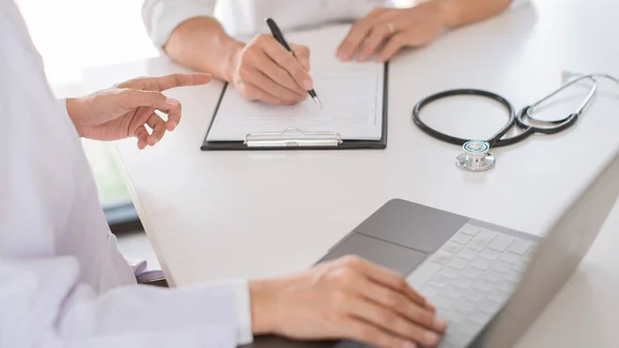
Prompt: What is the true length of the metal clipboard clip, not its size in pixels?
A. 0.07 metres
B. 0.11 metres
Response: B

Prompt: At what distance from the camera does the black clipboard @ x=299, y=134 appear?
A. 0.48 metres
B. 1.33 metres
C. 0.29 metres
D. 0.80 metres
Response: B

